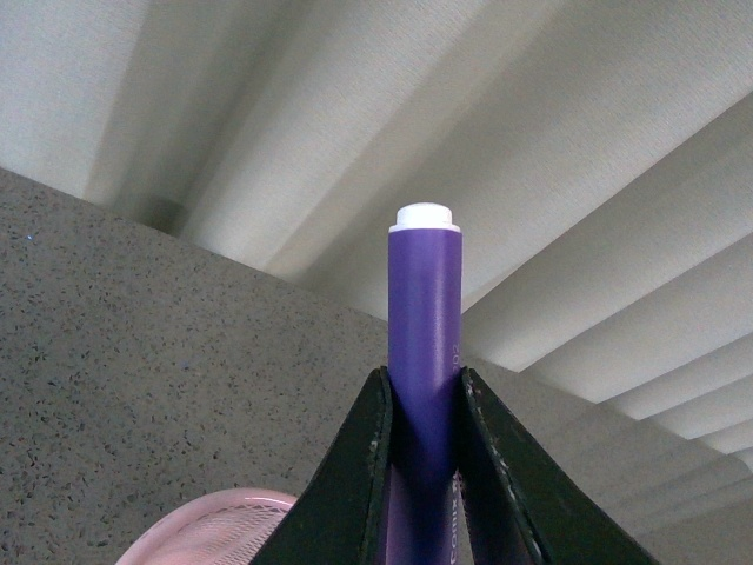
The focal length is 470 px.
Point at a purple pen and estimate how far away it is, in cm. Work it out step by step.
Location: (425, 238)
Opposite edges: (391, 384), (454, 384)
Size in pixels = 454 − 391 = 63 px
Actual size ≈ 1.2 cm
Depth = focal length × actual size ÷ size in pixels = 470 × 1.2 ÷ 63 = 9.0 cm
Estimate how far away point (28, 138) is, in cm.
26.3
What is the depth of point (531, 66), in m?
0.294
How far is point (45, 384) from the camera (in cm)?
21.9
